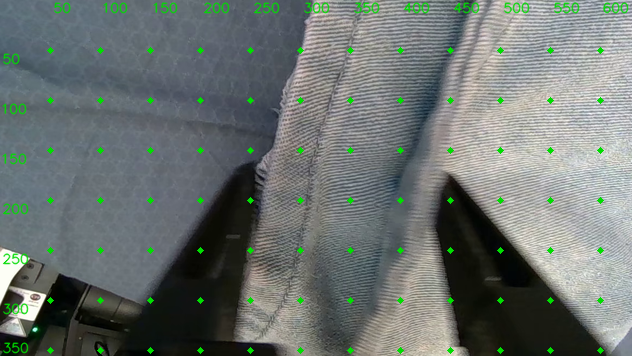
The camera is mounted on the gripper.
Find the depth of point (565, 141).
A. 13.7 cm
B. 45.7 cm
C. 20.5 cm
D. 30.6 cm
A.
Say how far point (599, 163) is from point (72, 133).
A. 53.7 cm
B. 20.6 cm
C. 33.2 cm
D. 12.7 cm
B.
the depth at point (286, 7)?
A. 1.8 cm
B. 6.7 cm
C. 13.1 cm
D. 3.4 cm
C.
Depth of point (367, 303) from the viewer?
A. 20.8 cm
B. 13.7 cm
B.
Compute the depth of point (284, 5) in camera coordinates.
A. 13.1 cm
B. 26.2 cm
A.
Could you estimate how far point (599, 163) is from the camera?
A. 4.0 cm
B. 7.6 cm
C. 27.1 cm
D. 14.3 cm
D.
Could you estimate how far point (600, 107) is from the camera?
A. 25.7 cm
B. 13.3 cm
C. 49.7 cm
B.
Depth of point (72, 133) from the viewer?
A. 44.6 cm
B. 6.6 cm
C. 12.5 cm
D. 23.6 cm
C.
